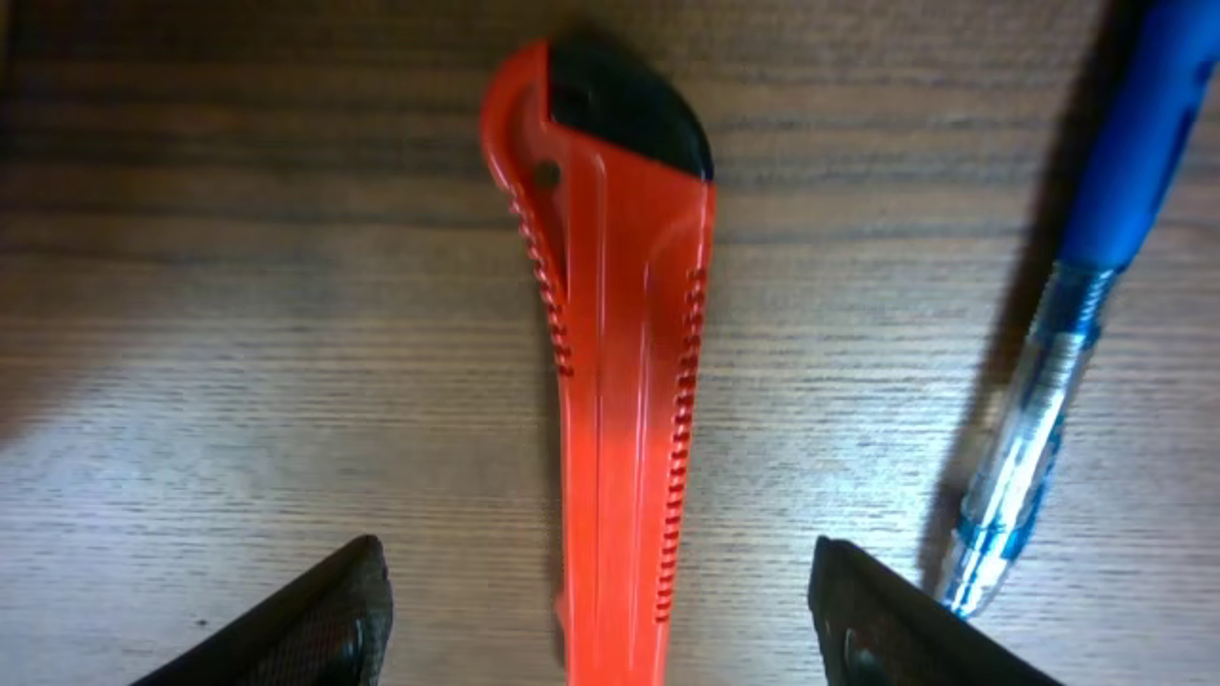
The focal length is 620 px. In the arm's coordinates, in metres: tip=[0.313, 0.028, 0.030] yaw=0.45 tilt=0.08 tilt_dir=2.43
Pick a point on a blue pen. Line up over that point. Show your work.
Blue pen: at (1140, 141)
Where the gripper would land: (609, 465)
Gap right in the picture ~ 0.086 m
Gap up in the picture ~ 0.062 m
Picture right, in the arm's axes = (cos(yaw), sin(yaw)) = (cos(0.45), sin(0.45)) = (0.900, 0.435)
Picture up, in the arm's axes = (-sin(yaw), cos(yaw)) = (-0.435, 0.900)
Move = gap right * picture right + gap up * picture up = 0.086 * (0.900, 0.435) + 0.062 * (-0.435, 0.900) = (0.050, 0.093) m
New position = tip + move = (0.313, 0.028) + (0.050, 0.093) = (0.363, 0.121) m
Distance to move = sqrt(0.050**2 + 0.093**2) = 0.106 m
Lined up already (within 0.02 m)? 0.106 >= 0.02, so no
